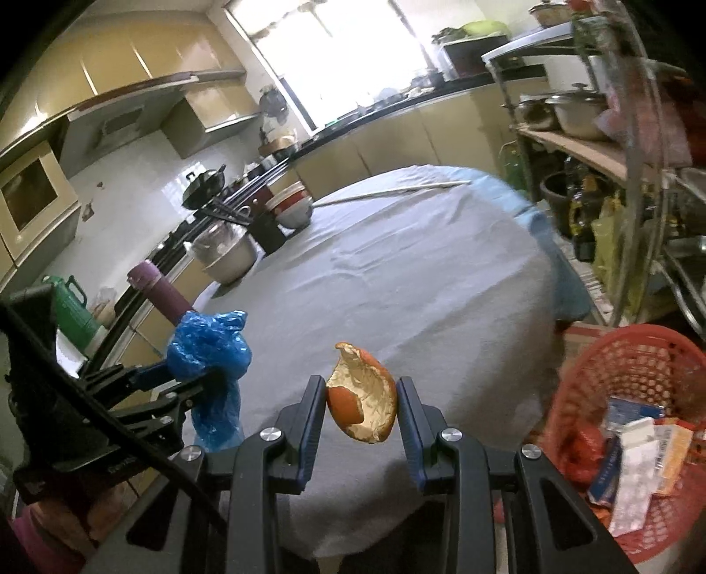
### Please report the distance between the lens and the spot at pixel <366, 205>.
59.3 cm

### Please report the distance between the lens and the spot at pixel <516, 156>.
115.0 cm

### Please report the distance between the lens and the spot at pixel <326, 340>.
32.2 cm

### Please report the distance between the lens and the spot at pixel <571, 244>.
70.3 cm

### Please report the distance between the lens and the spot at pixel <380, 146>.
138.0 cm

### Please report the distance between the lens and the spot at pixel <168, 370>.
17.6 cm

